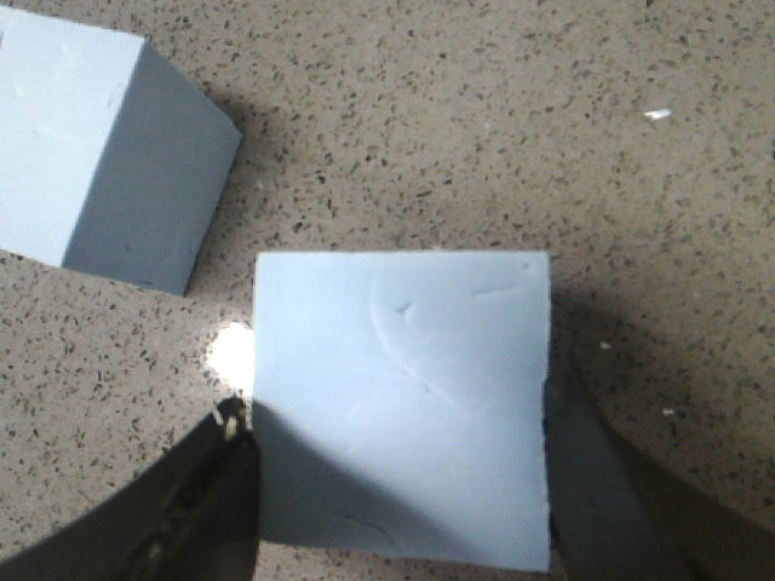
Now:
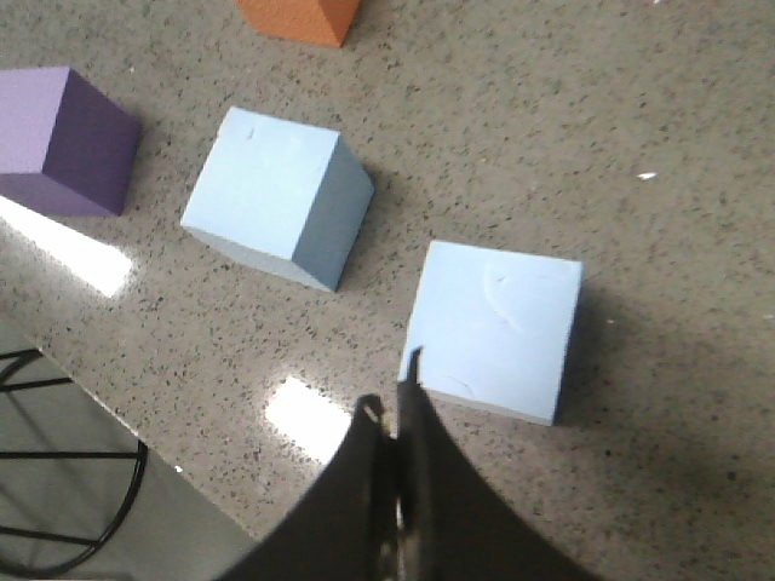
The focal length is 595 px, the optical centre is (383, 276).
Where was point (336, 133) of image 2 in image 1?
[140, 40]
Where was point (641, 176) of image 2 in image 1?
[649, 115]
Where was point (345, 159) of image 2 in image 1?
[165, 85]
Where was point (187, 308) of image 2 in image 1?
out of view
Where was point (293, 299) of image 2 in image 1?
[121, 307]
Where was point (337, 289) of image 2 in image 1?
[186, 292]
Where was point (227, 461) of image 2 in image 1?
hidden
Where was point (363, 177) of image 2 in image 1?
[215, 115]
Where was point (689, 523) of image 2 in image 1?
out of view
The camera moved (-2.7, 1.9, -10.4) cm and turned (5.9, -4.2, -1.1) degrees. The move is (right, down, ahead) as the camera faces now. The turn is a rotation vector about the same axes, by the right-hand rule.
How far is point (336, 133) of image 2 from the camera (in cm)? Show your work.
In image 1: (140, 40)
Lens distortion: small
Without the rotation = (140, 40) rotated by (-5.9, 4.2, 1.1) degrees = (200, 110)
Parallax in x = 200 - 336 = -136 px
Pixels from centre = 200 - 383 = -183 px
Depth = (focal length * move right - pixels from centre * move ahead) / parallax = (595 * (-2.7) - (-183) * (-10.4)) / (-136) = (-1606.5 - 1903.2) / (-136) = -3509.7 / (-136) = 25.8 cm
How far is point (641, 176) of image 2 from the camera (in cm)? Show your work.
In image 1: (649, 115)
Lens distortion: small
Without the rotation = (649, 115) rotated by (-5.9, 4.2, 1.1) degrees = (699, 180)
Parallax in x = 699 - 641 = 58 px
Pixels from centre = 699 - 383 = 316 px
Depth = (focal length * move right - pixels from centre * move ahead) / parallax = (595 * (-2.7) - 316 * (-10.4)) / 58 = (-1606.5 - (-3286.4)) / 58 = 1679.9 / 58 = 29.0 cm
